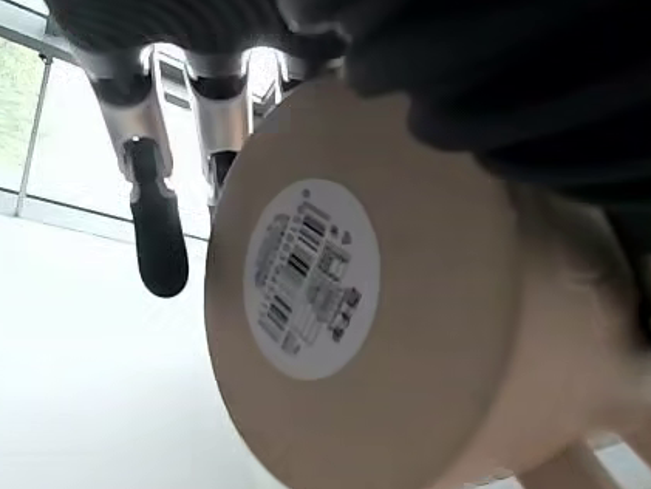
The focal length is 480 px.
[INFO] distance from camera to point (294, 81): 5.2in
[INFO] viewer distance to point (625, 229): 2.8in
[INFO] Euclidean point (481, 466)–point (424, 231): 1.6in
